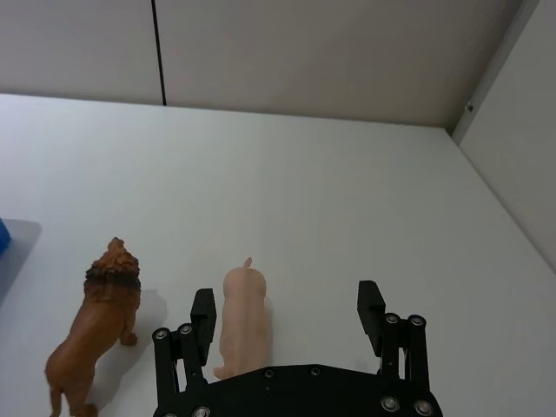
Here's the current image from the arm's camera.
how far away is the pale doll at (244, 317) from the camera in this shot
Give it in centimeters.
21.3 cm

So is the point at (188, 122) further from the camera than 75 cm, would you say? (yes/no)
No

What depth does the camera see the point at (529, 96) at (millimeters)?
353 mm

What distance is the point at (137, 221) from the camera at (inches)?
12.4 in

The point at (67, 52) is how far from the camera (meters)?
0.422 m

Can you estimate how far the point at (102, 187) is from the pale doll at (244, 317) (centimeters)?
22.2 cm

